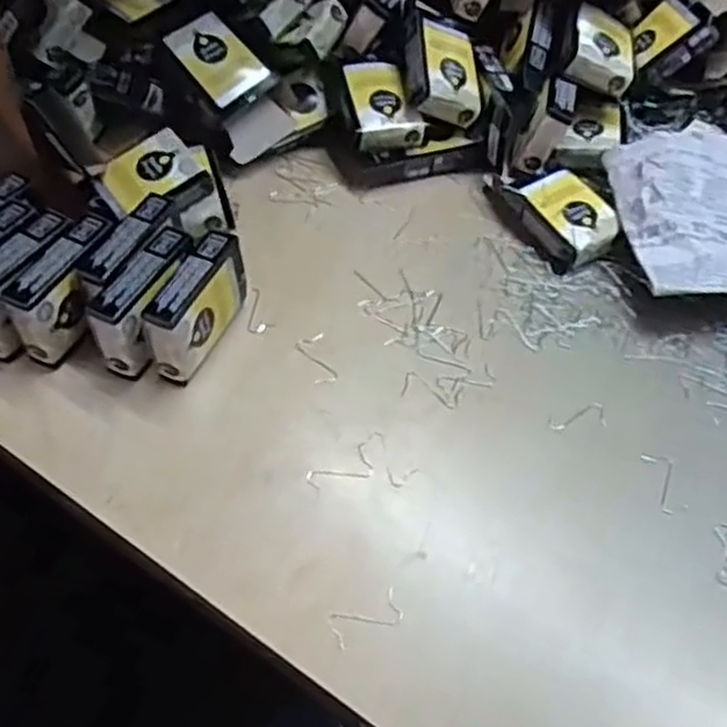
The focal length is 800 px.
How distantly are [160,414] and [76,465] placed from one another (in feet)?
0.175

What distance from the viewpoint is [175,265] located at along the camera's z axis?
44.0cm

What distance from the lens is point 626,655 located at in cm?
38.3

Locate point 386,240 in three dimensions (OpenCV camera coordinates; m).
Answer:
(0.015, -0.082, 0.533)

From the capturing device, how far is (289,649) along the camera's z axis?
0.377 meters

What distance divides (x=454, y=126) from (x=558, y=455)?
25.4cm

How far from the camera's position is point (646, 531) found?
42.2 centimetres

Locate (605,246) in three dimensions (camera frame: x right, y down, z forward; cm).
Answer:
(16.0, -7.7, 52.3)

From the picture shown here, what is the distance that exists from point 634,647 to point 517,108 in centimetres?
36.1

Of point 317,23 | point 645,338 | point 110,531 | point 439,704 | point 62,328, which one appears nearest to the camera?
point 439,704

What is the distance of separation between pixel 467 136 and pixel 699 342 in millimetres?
215

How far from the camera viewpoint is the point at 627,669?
1.242 ft

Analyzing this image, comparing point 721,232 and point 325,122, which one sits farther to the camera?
point 325,122

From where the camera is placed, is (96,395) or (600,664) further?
(96,395)

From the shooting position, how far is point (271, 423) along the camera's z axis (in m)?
0.449

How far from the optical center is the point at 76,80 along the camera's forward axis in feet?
1.743

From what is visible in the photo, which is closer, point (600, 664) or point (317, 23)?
point (600, 664)

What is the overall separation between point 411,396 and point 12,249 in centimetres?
23.7

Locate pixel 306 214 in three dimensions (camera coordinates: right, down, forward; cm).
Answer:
(-3.9, -10.3, 54.7)

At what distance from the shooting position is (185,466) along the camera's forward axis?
430 mm

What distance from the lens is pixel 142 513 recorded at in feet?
1.349

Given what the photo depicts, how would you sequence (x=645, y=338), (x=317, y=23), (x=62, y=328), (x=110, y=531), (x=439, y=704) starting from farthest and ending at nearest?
(x=317, y=23) → (x=645, y=338) → (x=62, y=328) → (x=110, y=531) → (x=439, y=704)

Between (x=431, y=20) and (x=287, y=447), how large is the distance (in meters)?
0.325
